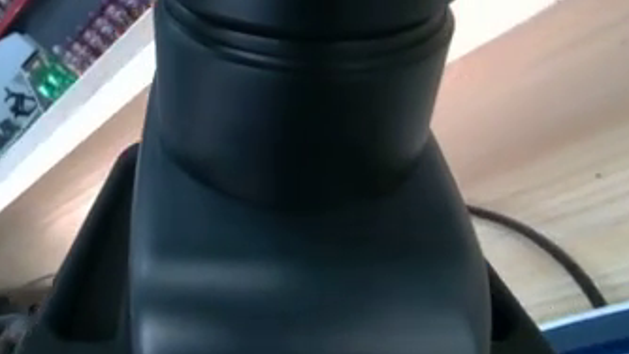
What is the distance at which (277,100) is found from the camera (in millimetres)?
65

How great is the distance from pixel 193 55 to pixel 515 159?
0.325 meters

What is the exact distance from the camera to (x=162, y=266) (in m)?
0.064

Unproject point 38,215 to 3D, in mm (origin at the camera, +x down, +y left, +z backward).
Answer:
(45, 319, -688)

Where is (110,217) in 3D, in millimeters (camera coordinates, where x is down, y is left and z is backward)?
(7, 33, -97)

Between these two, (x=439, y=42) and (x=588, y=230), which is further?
(x=588, y=230)

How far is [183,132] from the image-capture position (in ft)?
0.235

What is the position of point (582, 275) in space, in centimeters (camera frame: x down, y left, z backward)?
(4.2, -11.1, -28.3)

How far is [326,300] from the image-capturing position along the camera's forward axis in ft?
0.213

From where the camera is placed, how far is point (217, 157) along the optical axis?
0.070m

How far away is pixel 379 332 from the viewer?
65 mm

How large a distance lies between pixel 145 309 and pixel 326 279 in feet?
0.062

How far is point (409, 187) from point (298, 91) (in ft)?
0.069

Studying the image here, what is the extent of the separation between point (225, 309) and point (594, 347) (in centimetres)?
15.4

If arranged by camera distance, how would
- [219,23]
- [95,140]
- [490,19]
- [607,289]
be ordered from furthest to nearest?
[95,140]
[490,19]
[607,289]
[219,23]

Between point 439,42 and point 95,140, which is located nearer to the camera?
point 439,42

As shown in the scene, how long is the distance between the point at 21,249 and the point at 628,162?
667 mm

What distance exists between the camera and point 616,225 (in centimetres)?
29.7

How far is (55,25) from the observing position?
2.210 m

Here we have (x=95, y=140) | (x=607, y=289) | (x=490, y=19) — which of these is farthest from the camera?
(x=95, y=140)

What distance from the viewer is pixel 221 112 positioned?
67 millimetres

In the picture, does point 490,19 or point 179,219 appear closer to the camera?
point 179,219

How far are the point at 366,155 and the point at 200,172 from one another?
1.9 centimetres
